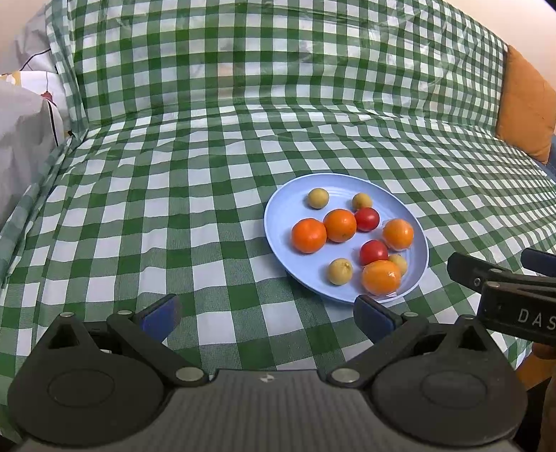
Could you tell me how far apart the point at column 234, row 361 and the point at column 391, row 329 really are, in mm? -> Roughly 155 mm.
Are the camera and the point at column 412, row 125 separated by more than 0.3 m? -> Yes.
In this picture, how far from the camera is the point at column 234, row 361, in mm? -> Roughly 200 mm.
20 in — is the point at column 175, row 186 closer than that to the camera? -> Yes.
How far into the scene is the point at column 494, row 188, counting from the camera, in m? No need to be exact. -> Roughly 0.48 m.
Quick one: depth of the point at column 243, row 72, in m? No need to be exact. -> Roughly 0.52 m.
